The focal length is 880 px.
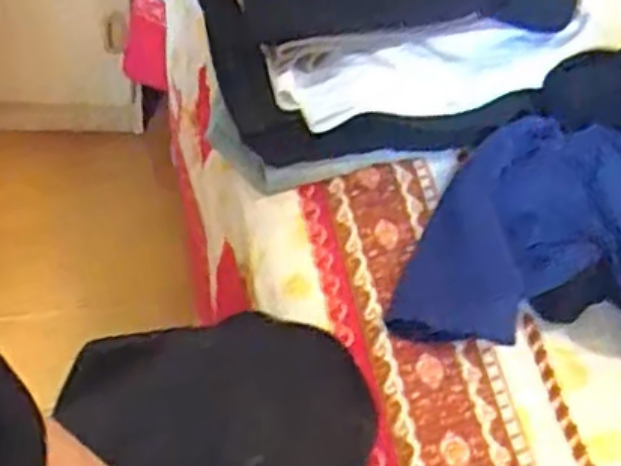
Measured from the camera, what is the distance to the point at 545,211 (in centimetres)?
67.3

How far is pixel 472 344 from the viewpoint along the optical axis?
0.670 meters

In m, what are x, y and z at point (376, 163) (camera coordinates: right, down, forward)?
(0.058, -0.061, 0.772)

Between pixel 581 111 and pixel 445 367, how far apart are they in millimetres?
232

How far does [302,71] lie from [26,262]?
93.7 centimetres

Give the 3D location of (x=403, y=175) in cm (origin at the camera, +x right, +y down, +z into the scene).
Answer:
(8.2, -5.1, 77.6)

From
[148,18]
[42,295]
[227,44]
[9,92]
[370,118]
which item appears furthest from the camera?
[42,295]

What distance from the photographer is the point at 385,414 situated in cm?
63.4

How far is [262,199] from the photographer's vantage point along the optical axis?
76.0cm

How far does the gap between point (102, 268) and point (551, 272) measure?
100.0 centimetres

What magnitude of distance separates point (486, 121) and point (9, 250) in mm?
1013

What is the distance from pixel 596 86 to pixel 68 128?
924 millimetres

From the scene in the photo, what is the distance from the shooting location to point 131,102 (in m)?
1.369

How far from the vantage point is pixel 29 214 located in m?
1.471

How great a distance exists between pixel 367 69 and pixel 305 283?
0.184 meters

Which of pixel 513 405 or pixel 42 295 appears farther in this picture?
pixel 42 295

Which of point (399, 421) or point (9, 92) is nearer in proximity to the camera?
point (399, 421)

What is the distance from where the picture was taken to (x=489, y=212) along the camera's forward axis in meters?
0.683

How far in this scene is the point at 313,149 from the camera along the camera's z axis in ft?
2.392

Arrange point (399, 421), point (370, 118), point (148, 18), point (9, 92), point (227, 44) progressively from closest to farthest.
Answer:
point (399, 421)
point (370, 118)
point (227, 44)
point (148, 18)
point (9, 92)

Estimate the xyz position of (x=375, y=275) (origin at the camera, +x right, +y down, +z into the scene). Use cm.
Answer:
(5.2, 3.5, 71.1)

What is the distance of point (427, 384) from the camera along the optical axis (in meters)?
0.654
